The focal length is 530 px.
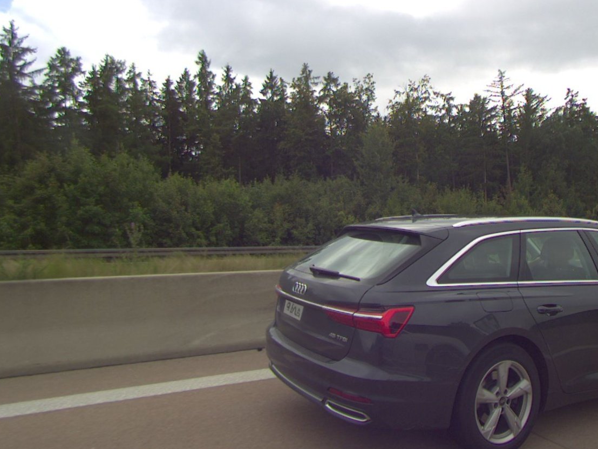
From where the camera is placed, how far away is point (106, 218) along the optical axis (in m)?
37.7

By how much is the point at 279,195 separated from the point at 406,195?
41.9ft

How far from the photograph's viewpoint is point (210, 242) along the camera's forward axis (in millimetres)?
41959

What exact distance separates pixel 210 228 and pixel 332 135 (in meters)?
38.3

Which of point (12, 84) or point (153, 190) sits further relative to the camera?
point (12, 84)

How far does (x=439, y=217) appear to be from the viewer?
48.0 meters

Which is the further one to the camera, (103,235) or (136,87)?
(136,87)

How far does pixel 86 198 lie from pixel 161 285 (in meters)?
36.5

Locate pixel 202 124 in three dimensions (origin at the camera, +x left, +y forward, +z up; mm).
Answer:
(13436, 77048, 13641)

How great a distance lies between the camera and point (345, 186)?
52.5 m

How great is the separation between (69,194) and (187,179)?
7.78 meters

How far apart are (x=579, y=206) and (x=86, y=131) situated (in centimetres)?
6977

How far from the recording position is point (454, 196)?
168ft

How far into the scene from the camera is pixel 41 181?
3827 centimetres

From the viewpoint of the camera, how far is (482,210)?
2082 inches

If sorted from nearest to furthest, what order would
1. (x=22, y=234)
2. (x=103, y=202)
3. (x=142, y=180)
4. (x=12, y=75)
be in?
1. (x=22, y=234)
2. (x=103, y=202)
3. (x=142, y=180)
4. (x=12, y=75)

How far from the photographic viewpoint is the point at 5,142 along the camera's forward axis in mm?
68341

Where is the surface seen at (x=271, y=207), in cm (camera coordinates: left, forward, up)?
(225, 4740, 143)

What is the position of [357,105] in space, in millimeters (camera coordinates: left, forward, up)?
(-8780, 78520, 17030)

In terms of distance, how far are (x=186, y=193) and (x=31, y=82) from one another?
4366cm

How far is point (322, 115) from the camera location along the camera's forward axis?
7678 cm

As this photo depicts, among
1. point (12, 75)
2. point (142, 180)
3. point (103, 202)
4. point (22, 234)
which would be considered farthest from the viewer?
point (12, 75)

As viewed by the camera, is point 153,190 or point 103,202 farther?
point 153,190
